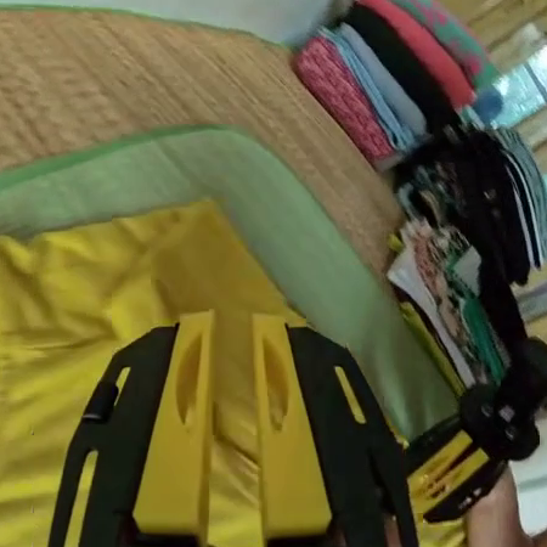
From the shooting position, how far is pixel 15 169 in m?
0.191

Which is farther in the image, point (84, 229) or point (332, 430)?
point (84, 229)

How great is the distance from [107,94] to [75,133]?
0.079 metres

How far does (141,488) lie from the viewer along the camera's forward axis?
0.190 ft

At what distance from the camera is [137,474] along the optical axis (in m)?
0.060

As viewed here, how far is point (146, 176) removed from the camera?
0.274 meters

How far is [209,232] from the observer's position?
281 millimetres

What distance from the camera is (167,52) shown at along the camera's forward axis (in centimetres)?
42.0

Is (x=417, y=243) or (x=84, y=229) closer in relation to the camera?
(x=84, y=229)

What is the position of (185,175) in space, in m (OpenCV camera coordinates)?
(-0.081, -0.093, 0.310)

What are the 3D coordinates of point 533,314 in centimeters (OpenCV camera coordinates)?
(102.2, 11.8, 112.6)

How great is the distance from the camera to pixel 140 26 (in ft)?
1.361

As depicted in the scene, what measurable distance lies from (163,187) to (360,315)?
0.271 metres

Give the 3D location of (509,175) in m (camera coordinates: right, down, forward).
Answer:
(0.564, -0.249, 0.704)

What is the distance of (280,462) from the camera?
0.224 feet

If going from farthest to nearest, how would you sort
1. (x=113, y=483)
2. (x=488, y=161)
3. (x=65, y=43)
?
(x=488, y=161), (x=65, y=43), (x=113, y=483)

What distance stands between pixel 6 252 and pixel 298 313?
24.9 cm

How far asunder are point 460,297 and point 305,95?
0.536m

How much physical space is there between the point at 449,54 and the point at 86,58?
0.765 metres

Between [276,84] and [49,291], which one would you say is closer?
[49,291]

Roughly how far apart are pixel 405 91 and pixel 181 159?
0.653 meters

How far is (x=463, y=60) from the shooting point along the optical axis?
0.661m

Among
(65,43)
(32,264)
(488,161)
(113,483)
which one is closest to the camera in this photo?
(113,483)
